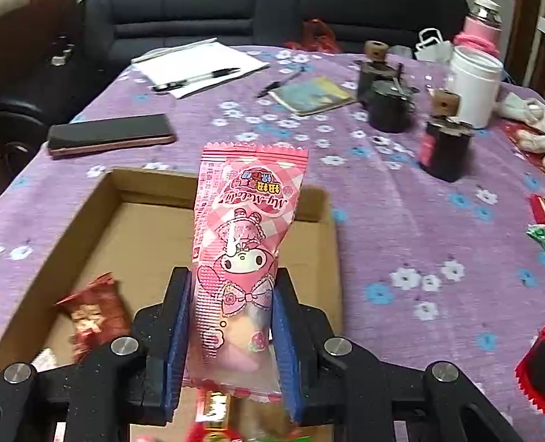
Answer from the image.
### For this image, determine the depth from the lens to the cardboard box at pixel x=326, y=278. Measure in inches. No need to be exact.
10 inches

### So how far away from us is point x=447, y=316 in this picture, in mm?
259 millimeters

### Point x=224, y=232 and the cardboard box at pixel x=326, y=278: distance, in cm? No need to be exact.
16 centimeters

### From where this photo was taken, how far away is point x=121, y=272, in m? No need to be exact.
0.27 meters

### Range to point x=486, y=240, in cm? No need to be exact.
32 centimeters

